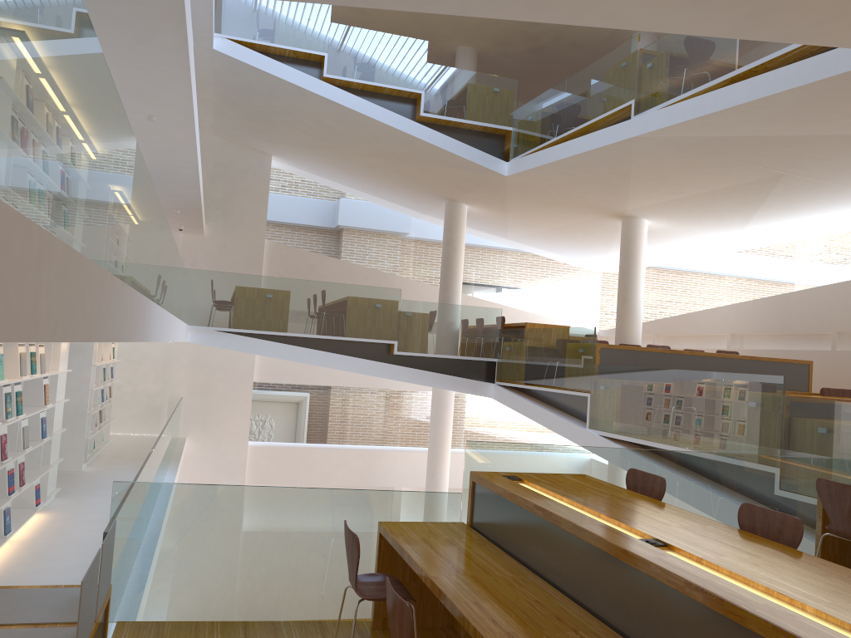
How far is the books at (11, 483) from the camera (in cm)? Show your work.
Edges: (10, 468), (11, 495)
Physical size ~ 22.8 cm
Size in the image = sqrt((11 - 10)**2 + (495 - 468)**2) = 27 px
Focal length ~ 740 px
Depth = focal length * physical size / size in the image = 740 * 22.8 / 27 = 624.9 cm
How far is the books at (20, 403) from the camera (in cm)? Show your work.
Edges: (18, 391), (19, 415)
Physical size ~ 20.7 cm
Size in the image = sqrt((19 - 18)**2 + (415 - 391)**2) = 24 px
Depth = focal length * physical size / size in the image = 740 * 20.7 / 24 = 638.2 cm
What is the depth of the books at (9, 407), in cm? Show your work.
Edges: (7, 391), (8, 419)
Physical size ~ 22.2 cm
Size in the image = sqrt((8 - 7)**2 + (419 - 391)**2) = 28 px
Depth = focal length * physical size / size in the image = 740 * 22.2 / 28 = 586.7 cm
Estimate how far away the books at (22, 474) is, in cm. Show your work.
Edges: (21, 461), (22, 487)
Physical size ~ 22.5 cm
Size in the image = sqrt((22 - 21)**2 + (487 - 461)**2) = 26 px
Depth = focal length * physical size / size in the image = 740 * 22.5 / 26 = 640.4 cm
